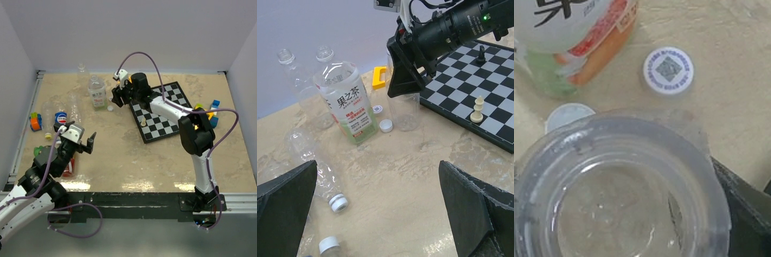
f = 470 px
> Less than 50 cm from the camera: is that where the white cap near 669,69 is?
yes
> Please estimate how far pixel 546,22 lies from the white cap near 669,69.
11.3 cm
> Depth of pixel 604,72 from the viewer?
27.7 cm
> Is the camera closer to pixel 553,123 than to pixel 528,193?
no
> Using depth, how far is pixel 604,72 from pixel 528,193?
16.6 cm
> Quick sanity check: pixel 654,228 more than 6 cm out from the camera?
yes
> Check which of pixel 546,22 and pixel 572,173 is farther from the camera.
pixel 546,22
